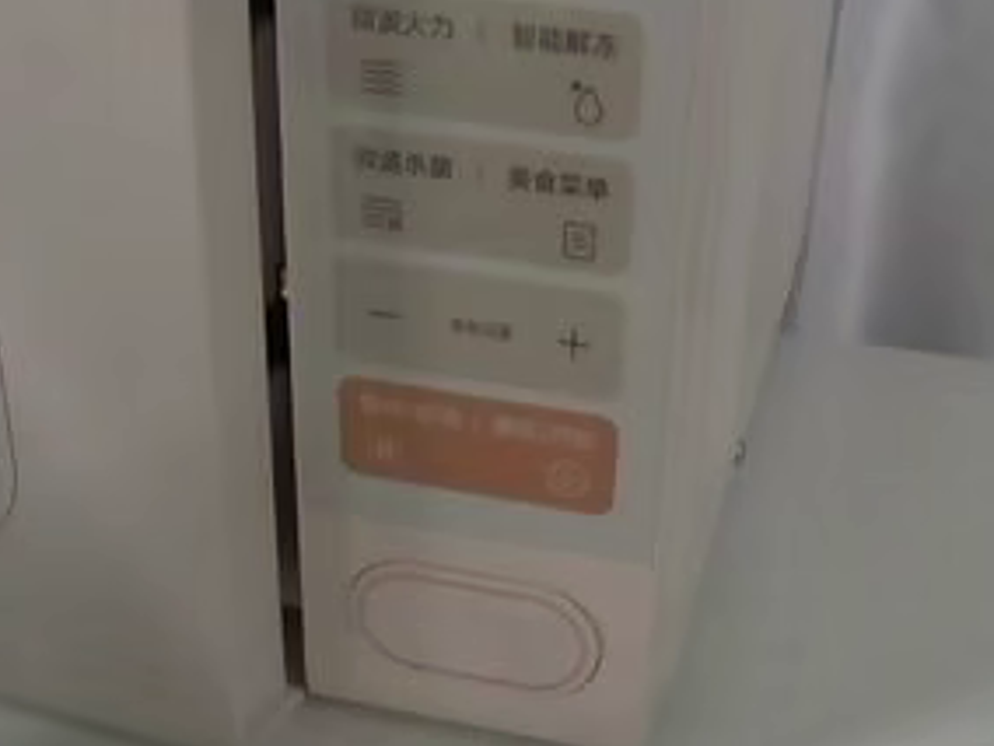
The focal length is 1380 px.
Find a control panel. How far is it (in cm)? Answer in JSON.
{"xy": [484, 138], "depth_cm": 25.3}
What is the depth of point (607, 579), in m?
0.292
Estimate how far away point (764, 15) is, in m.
0.294
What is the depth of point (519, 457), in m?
0.281
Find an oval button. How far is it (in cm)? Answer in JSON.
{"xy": [477, 625], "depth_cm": 30.4}
